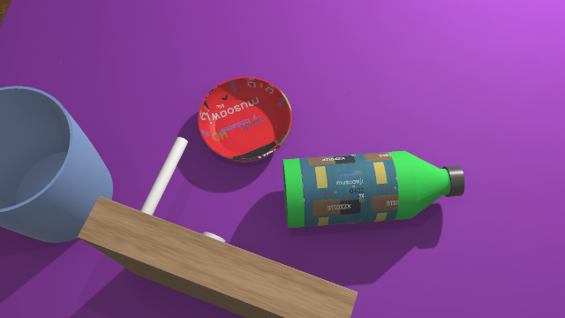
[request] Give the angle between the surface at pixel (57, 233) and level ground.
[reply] 86 deg
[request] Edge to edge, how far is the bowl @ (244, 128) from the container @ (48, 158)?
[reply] 10.1cm
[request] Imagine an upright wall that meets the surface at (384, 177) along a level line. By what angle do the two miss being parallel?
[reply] 84 deg
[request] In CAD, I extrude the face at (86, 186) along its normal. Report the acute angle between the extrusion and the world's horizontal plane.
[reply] 2 deg
